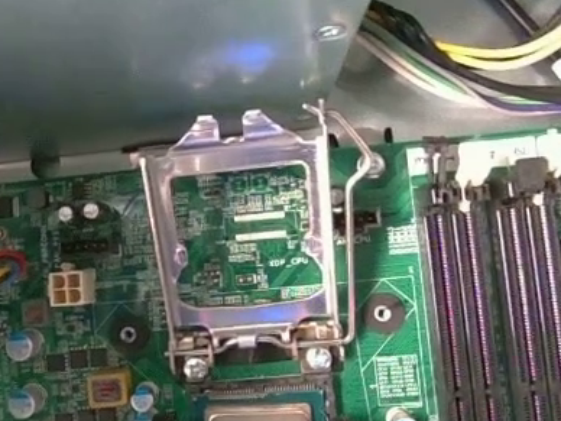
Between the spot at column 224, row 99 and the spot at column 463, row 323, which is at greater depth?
spot at column 463, row 323
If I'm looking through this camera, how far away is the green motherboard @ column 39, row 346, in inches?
6.5
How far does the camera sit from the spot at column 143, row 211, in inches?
6.7
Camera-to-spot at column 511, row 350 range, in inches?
6.6
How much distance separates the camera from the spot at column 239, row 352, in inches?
6.6
